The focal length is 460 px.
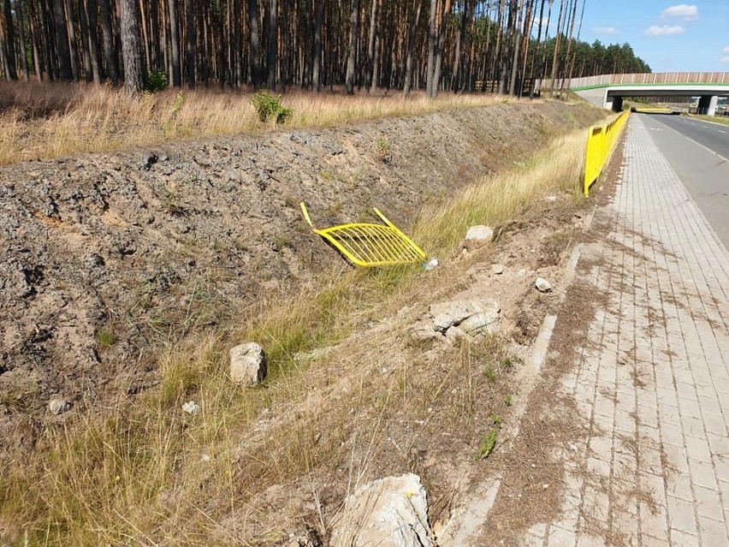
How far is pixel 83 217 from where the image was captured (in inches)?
193

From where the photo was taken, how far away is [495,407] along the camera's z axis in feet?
11.4

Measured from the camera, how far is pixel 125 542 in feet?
8.88

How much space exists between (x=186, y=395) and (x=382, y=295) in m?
2.90

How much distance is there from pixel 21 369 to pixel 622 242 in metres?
7.82

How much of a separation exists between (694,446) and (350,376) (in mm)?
2618

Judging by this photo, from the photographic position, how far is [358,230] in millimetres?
7777

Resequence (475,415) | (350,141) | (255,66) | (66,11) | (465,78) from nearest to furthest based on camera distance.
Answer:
(475,415), (350,141), (255,66), (66,11), (465,78)

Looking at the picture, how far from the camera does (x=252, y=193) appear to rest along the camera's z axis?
685 cm

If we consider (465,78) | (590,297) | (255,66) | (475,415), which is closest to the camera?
(475,415)

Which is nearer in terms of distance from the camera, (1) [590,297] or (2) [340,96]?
(1) [590,297]

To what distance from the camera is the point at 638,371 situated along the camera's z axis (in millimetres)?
3980

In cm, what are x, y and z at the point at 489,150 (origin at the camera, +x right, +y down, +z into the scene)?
(428, -421, 1573)

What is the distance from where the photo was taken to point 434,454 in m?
3.08

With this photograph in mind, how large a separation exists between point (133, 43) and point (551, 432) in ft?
34.7

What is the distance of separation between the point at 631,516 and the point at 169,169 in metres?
6.12

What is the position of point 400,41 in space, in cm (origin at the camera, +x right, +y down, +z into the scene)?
(280, -1831, 3634)

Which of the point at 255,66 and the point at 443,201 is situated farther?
the point at 255,66

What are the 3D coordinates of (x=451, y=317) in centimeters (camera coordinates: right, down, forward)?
(85, 43, 452)

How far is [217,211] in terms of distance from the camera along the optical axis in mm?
6195

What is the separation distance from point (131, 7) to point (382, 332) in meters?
8.82

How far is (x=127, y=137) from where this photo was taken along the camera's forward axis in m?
6.72

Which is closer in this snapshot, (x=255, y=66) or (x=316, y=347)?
(x=316, y=347)
